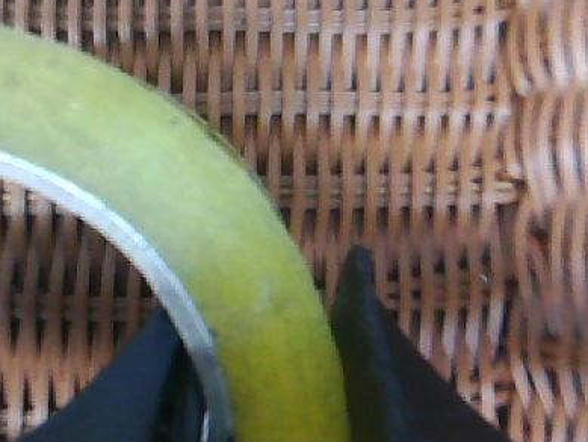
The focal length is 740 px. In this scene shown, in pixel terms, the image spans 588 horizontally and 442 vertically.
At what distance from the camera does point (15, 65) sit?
90 mm

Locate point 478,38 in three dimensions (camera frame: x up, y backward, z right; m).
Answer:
(0.041, -0.164, 0.041)

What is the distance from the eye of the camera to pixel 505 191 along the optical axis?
0.164 m

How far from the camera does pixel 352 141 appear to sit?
16.2 cm

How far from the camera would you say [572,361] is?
0.154 m

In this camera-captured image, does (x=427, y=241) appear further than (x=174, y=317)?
Yes

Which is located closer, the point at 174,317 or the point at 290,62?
the point at 174,317

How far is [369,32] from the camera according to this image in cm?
16.0

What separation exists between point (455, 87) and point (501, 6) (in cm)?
2.1

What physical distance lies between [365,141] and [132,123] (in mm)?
77

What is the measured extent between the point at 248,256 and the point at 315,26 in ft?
0.256

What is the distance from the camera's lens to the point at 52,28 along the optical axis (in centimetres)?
15.7

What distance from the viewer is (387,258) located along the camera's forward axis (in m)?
0.163

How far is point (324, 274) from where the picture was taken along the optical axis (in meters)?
0.162

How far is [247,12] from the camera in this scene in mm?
158

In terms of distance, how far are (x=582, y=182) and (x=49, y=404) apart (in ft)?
0.394

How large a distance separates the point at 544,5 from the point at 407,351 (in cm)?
9.1

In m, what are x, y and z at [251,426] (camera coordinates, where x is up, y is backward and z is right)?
(-0.027, -0.100, -0.006)

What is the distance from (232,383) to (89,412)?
22 mm

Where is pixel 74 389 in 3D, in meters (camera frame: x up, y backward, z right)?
(-0.036, -0.160, -0.047)

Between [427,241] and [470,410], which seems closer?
[470,410]
